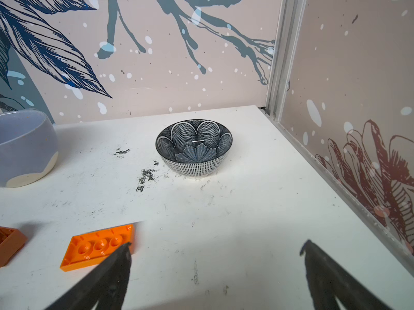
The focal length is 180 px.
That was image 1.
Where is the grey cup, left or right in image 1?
left
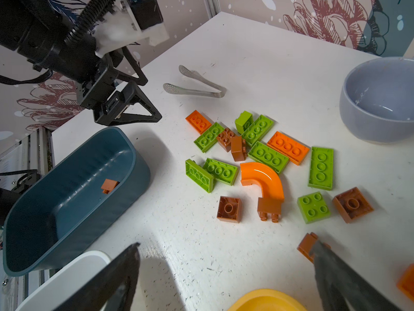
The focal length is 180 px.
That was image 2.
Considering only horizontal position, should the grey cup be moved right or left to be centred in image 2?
left
